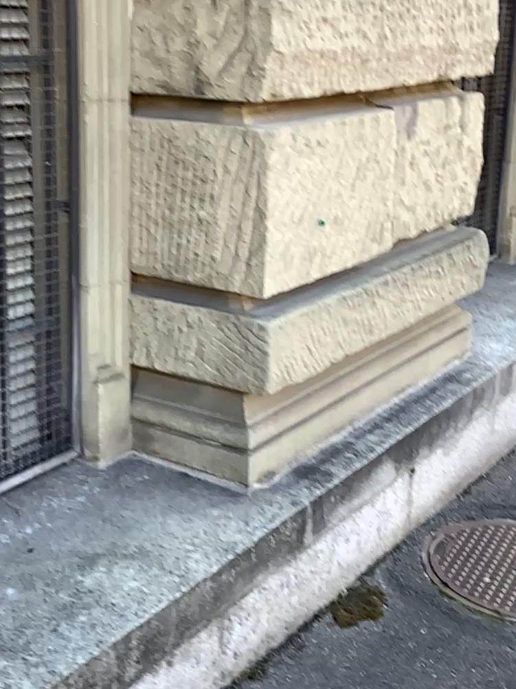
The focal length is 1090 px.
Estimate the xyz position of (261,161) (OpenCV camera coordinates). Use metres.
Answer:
(0.01, -0.47, 2.77)

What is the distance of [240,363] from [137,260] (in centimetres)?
40

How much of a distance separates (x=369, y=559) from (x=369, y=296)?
783mm

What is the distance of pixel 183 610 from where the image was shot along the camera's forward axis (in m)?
2.60

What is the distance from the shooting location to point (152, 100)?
2814 millimetres

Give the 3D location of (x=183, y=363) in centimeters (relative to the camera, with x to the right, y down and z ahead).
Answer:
(-20, 5, 298)

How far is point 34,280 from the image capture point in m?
2.93

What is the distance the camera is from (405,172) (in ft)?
11.5

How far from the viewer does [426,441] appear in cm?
384

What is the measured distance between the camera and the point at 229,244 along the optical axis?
2.82 m

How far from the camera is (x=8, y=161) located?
9.25ft

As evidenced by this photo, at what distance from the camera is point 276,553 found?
9.65ft

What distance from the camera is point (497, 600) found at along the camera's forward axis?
10.4ft

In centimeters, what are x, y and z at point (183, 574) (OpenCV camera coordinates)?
(-17, 53, 259)
